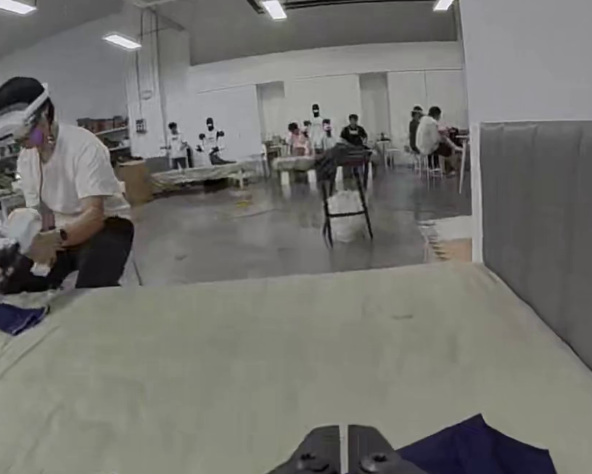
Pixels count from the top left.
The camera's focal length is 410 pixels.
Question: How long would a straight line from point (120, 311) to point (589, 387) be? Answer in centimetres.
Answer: It's about 104.0 cm.

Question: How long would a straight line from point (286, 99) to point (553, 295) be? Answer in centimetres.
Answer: It's about 767.6 cm.

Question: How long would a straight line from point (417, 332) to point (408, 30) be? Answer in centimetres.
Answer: It's about 821.6 cm.

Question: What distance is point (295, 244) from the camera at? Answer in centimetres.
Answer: 353.6 cm, roughly.

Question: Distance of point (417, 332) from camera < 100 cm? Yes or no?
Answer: yes

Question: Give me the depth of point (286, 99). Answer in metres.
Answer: Roughly 7.773 m.

